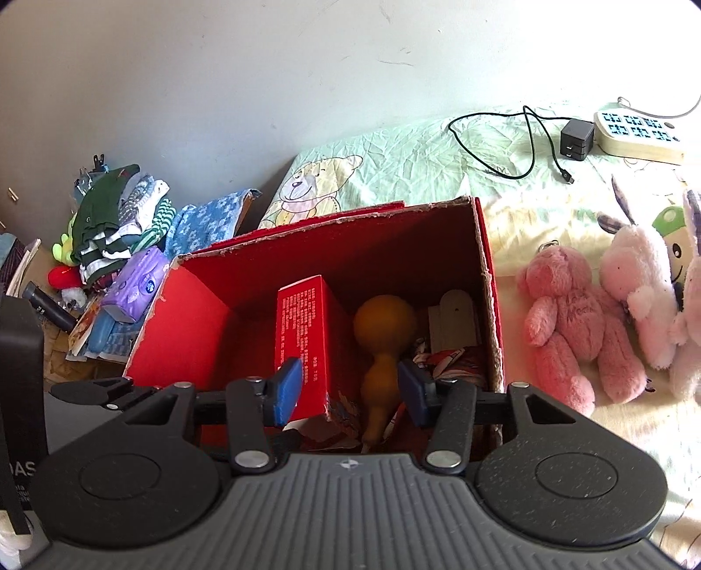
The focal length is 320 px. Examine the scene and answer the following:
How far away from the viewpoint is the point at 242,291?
1.061 feet

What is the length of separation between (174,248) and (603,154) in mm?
792

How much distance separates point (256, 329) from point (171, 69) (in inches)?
22.13

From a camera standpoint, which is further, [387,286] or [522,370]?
[387,286]

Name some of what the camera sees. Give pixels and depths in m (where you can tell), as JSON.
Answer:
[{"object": "purple pack", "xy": [136, 285], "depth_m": 0.501}, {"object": "open red cardboard box", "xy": [188, 325], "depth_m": 0.297}, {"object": "orange peanut-shaped ball", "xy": [383, 325], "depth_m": 0.250}, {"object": "red carton", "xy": [302, 333], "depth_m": 0.233}, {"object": "power strip", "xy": [635, 133]}, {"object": "blue flowered cloth", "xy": [206, 219], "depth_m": 0.626}]

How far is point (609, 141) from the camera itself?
31.0 cm

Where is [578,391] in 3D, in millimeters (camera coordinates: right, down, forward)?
(153, 71, 173)

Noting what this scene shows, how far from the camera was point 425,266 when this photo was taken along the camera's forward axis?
255 millimetres

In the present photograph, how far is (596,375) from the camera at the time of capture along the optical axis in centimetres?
19.8

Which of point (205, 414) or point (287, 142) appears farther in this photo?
point (287, 142)

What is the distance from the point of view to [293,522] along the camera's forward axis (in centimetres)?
4.1

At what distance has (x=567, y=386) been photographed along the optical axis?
0.591 ft

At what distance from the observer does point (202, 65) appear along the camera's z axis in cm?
47.8

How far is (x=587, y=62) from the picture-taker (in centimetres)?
34.8

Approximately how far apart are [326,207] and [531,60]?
43.1cm

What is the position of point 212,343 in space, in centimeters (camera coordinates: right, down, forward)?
(-14.8, 6.2, 32.6)

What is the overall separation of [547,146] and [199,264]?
468 millimetres

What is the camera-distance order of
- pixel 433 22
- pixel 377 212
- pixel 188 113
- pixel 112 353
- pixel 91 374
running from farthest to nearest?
pixel 91 374, pixel 188 113, pixel 112 353, pixel 433 22, pixel 377 212
